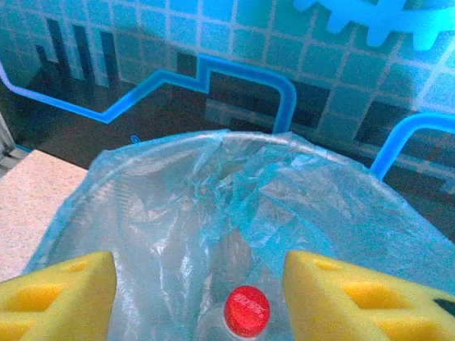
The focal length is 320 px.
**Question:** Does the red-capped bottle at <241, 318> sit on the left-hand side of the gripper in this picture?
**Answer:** No.

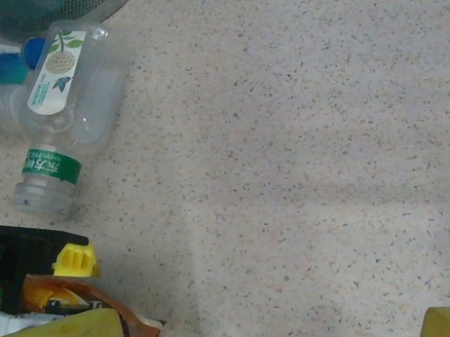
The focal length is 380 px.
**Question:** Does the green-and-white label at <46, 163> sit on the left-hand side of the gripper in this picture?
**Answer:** Yes.

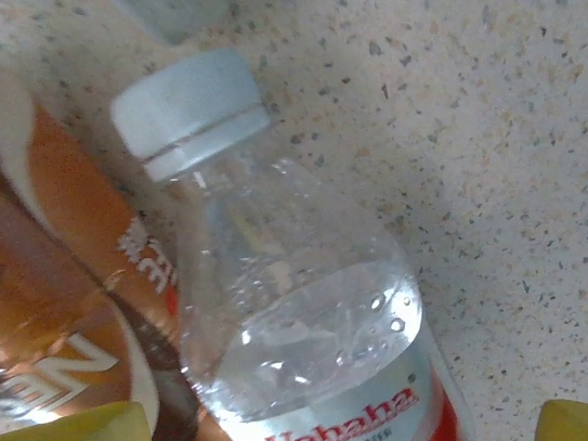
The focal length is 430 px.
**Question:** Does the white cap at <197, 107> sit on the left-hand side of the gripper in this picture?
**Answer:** Yes.

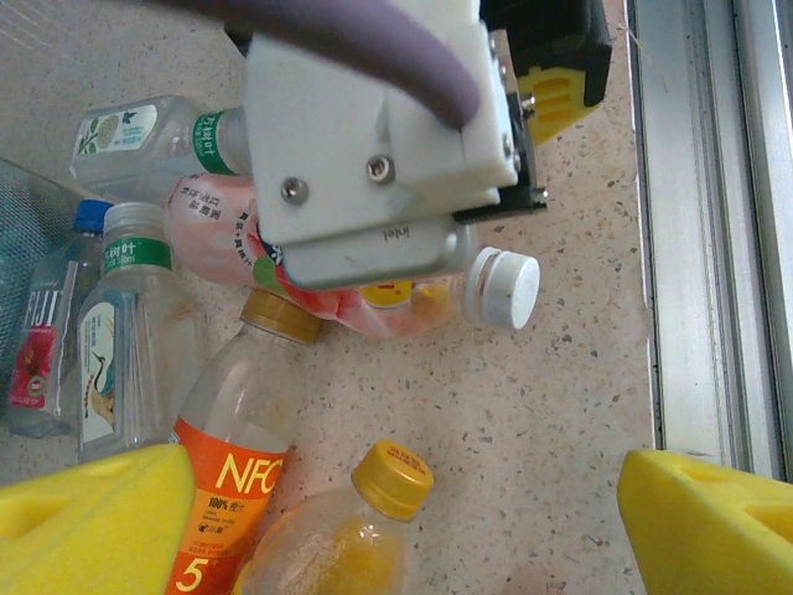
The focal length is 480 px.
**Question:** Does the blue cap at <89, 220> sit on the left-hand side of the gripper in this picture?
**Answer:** Yes.

